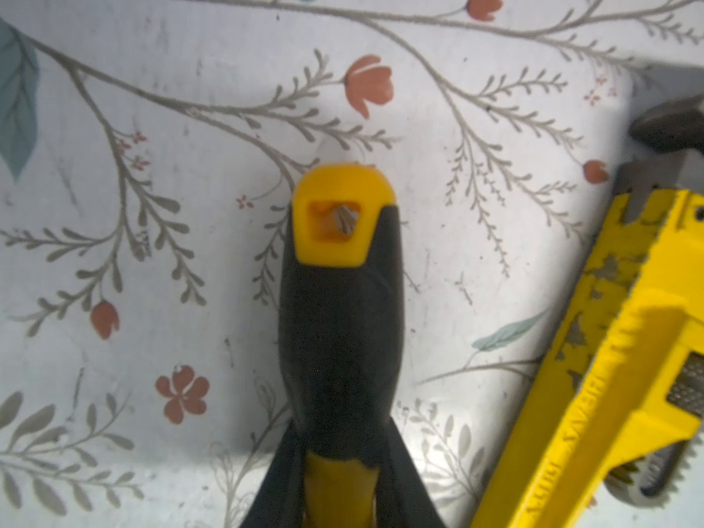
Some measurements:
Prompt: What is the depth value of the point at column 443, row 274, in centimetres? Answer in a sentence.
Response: Seen from the camera, the point at column 443, row 274 lies at a depth of 9.9 cm.

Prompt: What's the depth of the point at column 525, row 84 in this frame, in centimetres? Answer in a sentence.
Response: The camera sees the point at column 525, row 84 at a depth of 9.6 cm.

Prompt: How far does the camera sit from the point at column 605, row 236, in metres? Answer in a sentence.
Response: The range from the camera to the point at column 605, row 236 is 0.102 m.

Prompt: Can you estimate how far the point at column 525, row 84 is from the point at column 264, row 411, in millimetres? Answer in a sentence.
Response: distance from the point at column 264, row 411 to the point at column 525, row 84 is roughly 128 mm

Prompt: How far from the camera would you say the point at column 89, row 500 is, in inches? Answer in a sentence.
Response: From the viewpoint of this photo, the point at column 89, row 500 is 3.5 in away.

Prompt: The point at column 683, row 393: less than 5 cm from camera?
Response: no

